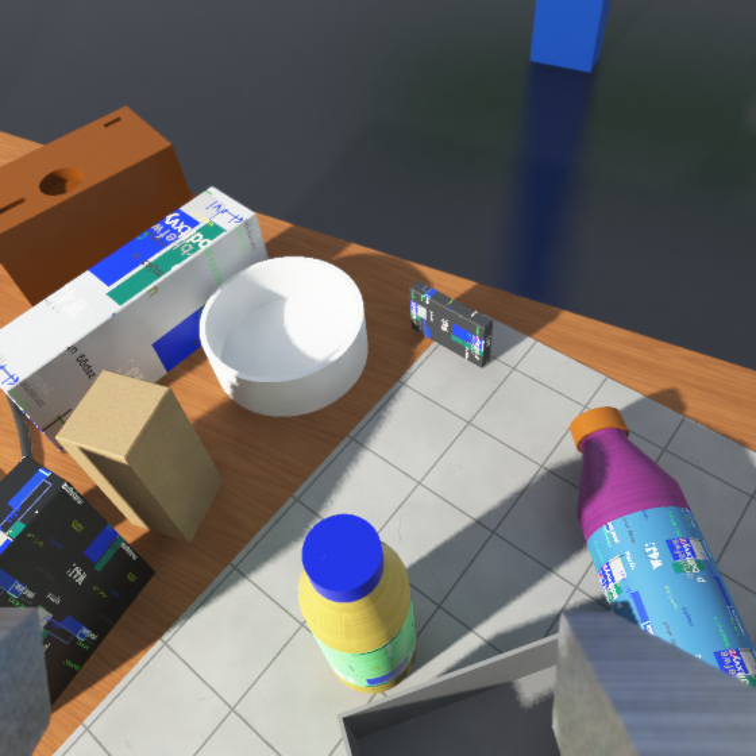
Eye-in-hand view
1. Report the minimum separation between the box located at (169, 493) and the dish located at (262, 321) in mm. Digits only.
51
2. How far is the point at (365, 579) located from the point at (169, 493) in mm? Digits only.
160
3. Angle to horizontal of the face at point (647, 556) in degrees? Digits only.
23
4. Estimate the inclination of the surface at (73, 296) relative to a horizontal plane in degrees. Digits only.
0
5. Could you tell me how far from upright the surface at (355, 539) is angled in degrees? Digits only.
90
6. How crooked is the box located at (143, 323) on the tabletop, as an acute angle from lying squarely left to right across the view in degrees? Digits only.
47
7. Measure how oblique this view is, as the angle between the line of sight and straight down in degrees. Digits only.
36
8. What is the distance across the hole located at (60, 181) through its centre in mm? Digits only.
31
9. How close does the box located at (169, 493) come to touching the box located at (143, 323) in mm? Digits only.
59
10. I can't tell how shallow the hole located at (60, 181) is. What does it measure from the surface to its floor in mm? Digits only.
10
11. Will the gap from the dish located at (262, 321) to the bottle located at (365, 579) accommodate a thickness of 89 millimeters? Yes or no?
yes
